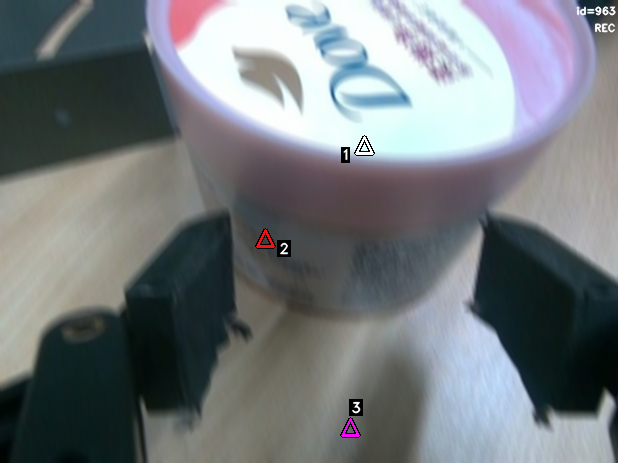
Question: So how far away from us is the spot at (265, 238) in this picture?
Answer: 93 millimeters

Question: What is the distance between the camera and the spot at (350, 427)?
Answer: 110 millimeters

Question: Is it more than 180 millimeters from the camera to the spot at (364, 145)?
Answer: No

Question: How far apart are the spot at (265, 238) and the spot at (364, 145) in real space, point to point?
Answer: 32 millimeters

